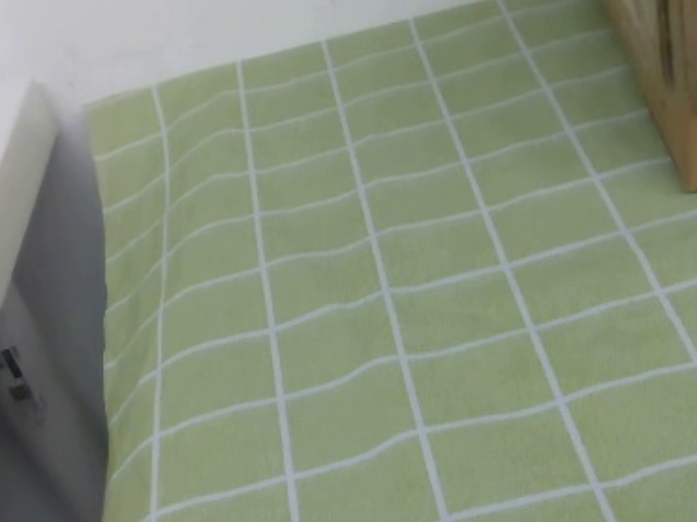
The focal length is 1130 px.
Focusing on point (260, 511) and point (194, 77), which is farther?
point (194, 77)

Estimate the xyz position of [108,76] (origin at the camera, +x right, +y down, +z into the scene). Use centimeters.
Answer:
(-13.2, -10.2, 64.7)

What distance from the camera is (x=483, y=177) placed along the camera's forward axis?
19.68 inches

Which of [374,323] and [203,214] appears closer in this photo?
[374,323]

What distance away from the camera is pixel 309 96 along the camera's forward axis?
23.37 inches

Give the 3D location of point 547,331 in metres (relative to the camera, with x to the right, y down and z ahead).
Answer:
(0.073, 0.026, 0.411)

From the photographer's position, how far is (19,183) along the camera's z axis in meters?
0.587

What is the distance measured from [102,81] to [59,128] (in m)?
0.037

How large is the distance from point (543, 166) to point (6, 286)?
25.5 centimetres

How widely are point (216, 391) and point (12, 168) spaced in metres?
0.219

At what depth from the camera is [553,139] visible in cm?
51.0

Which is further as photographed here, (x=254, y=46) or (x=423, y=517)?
(x=254, y=46)

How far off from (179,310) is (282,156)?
0.366 feet

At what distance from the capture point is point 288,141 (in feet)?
1.846

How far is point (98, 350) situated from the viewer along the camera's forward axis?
2.372ft

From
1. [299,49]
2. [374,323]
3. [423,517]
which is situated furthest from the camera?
[299,49]

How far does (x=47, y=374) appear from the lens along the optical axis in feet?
2.236

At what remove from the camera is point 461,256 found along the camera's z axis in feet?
1.504

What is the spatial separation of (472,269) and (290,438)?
0.105 m

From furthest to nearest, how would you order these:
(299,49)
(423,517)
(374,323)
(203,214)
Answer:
(299,49) → (203,214) → (374,323) → (423,517)

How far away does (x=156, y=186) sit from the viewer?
22.72 inches

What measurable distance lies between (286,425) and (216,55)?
298 mm

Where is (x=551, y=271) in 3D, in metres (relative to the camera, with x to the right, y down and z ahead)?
(0.079, 0.004, 0.438)
